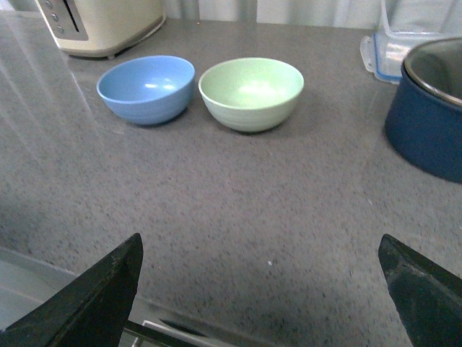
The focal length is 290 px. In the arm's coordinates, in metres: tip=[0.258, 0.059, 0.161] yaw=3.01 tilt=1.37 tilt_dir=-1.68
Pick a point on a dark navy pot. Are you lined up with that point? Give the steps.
Dark navy pot: pixel (424, 119)
Going straight down, the gripper lands: below the picture
Gap right in the picture ≈ 0.178 m
Gap up in the picture ≈ 0.192 m
Picture right, in the arm's axes = (cos(yaw), sin(yaw)) = (cos(3.01), sin(3.01)) = (-0.991, 0.131)
Picture up, in the arm's axes = (-sin(yaw), cos(yaw)) = (-0.131, -0.991)
Move = gap right × picture right + gap up × picture up = 0.178 × (-0.991, 0.131) + 0.192 × (-0.131, -0.991) = (-0.202, -0.167) m
New position = tip + move = (0.258, 0.059) + (-0.202, -0.167) = (0.056, -0.108) m
Distance to move = √((-0.202)² + (-0.167)²) = 0.262 m
Lined up (within 0.02 m)? 0.262 ≥ 0.02, so no
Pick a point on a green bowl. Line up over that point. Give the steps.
Green bowl: pixel (249, 94)
Going straight down, the gripper lands: below the picture
Gap right in the picture ≈ 0.008 m
Gap up in the picture ≈ 0.342 m
Picture right, in the arm's axes = (cos(yaw), sin(yaw)) = (cos(3.01), sin(3.01)) = (-0.991, 0.131)
Picture up, in the arm's axes = (-sin(yaw), cos(yaw)) = (-0.131, -0.991)
Move = gap right × picture right + gap up × picture up = 0.008 × (-0.991, 0.131) + 0.342 × (-0.131, -0.991) = (-0.053, -0.338) m
New position = tip + move = (0.258, 0.059) + (-0.053, -0.338) = (0.205, -0.279) m
Distance to move = √((-0.053)² + (-0.338)²) = 0.342 m
Lined up to begin with (within 0.02 m)? 0.342 ≥ 0.02, so no
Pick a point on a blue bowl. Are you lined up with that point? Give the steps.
Blue bowl: pixel (146, 90)
Going straight down, the gripper lands: below the picture
Gap right in the picture ≈ -0.150 m
Gap up in the picture ≈ 0.361 m
Picture right, in the arm's axes = (cos(yaw), sin(yaw)) = (cos(3.01), sin(3.01)) = (-0.991, 0.131)
Picture up, in the arm's axes = (-sin(yaw), cos(yaw)) = (-0.131, -0.991)
Move = gap right × picture right + gap up × picture up = -0.150 × (-0.991, 0.131) + 0.361 × (-0.131, -0.991) = (0.101, -0.377) m
New position = tip + move = (0.258, 0.059) + (0.101, -0.377) = (0.359, -0.318) m
Distance to move = √(0.101² + (-0.377)²) = 0.390 m
Lined up (within 0.02 m)? 0.390 ≥ 0.02, so no
